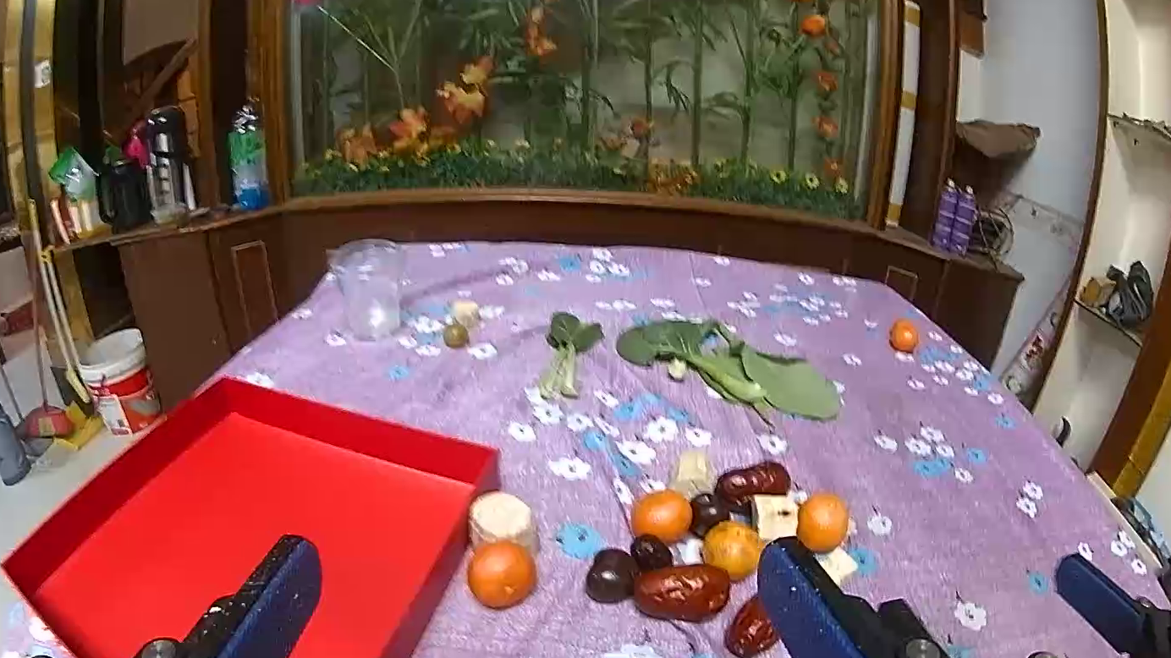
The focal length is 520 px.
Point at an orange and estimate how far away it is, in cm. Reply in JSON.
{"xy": [502, 575], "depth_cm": 23.3}
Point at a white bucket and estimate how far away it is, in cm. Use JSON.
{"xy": [117, 376], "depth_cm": 137.5}
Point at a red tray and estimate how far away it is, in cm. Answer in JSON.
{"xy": [173, 525], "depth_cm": 25.6}
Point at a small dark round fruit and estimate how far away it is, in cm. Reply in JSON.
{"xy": [610, 578], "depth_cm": 24.2}
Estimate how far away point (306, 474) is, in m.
0.315
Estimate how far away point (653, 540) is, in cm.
25.8
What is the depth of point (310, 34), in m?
1.140
